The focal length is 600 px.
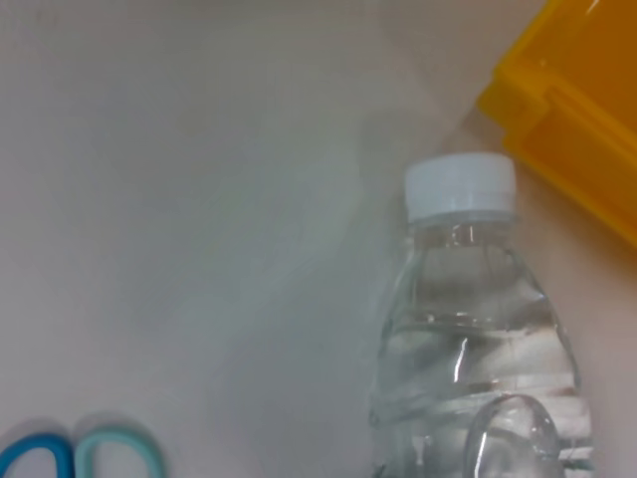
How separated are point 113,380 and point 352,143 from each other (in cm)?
11.1

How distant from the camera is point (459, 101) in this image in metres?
0.21

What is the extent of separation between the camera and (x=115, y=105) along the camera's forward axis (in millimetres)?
205

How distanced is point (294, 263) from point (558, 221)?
93mm

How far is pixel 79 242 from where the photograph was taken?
0.650 ft

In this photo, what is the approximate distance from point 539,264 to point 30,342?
0.17 m

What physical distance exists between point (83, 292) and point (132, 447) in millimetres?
52

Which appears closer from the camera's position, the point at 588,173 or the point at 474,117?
the point at 588,173

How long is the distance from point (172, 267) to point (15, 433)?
70mm

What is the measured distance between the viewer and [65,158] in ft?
0.66

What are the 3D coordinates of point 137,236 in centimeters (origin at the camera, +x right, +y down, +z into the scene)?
(-6.2, -0.1, 20.0)

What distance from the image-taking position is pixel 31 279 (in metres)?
0.20

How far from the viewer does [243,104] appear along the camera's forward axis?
0.21 meters

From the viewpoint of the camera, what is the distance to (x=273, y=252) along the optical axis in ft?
0.66

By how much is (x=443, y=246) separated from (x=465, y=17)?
88 millimetres

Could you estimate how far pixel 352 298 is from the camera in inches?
7.96

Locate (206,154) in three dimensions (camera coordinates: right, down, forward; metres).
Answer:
(-0.040, -0.029, 0.205)

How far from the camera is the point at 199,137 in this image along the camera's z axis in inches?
8.09

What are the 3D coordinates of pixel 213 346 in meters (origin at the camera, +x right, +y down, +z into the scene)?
(-0.036, 0.035, 0.197)
